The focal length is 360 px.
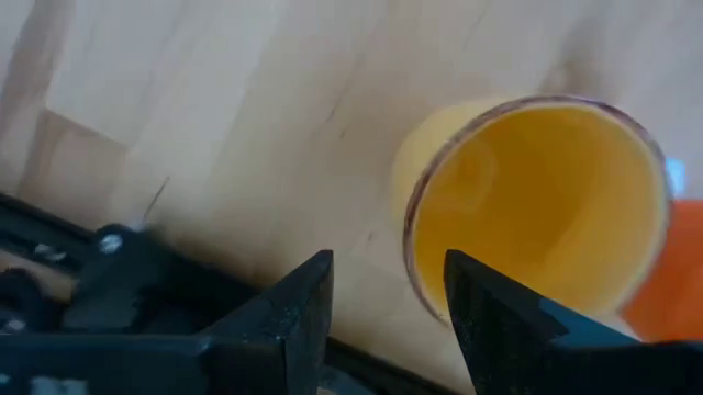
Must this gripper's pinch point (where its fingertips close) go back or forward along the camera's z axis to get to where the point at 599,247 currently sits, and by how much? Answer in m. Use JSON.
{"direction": "forward", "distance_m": 0.030}

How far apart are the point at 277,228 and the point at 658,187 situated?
181mm

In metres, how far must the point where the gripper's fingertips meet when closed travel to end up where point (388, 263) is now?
0.12

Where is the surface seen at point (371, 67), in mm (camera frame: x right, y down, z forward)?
(9, -74, 196)

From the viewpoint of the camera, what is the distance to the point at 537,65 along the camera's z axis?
202mm

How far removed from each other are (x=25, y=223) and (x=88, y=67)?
0.09 meters

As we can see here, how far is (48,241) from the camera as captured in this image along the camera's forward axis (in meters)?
0.20

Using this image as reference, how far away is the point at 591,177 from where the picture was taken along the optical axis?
14.3 centimetres

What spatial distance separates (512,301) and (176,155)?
192 millimetres

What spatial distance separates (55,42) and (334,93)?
0.480 feet

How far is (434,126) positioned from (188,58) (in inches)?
5.43

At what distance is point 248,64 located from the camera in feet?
0.63

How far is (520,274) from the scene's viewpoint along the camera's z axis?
0.538 feet

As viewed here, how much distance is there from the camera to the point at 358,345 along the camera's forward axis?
0.805ft

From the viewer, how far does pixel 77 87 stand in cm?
18.9

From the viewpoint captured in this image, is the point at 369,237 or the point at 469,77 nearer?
the point at 469,77

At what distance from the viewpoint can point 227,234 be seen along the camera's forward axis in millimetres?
217

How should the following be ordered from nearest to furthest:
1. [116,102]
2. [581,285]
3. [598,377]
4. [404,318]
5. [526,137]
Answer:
[598,377] → [581,285] → [526,137] → [116,102] → [404,318]

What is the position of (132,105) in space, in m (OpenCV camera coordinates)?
(-0.122, -0.052, 0.193)

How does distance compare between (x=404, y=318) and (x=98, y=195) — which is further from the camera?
(x=404, y=318)

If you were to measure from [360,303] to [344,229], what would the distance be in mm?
54

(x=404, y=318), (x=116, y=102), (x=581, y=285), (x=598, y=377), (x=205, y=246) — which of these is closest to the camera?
(x=598, y=377)

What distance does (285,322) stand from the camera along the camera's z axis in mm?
63

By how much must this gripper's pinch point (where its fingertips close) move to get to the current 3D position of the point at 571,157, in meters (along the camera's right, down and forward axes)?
(0.082, -0.038, 0.040)

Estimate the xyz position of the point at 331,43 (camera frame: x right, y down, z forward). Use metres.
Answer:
(-0.013, -0.085, 0.191)

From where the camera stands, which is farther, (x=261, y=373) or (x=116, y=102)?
(x=116, y=102)

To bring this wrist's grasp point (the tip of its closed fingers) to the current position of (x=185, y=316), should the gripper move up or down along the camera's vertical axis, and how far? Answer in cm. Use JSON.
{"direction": "down", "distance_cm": 4.6}
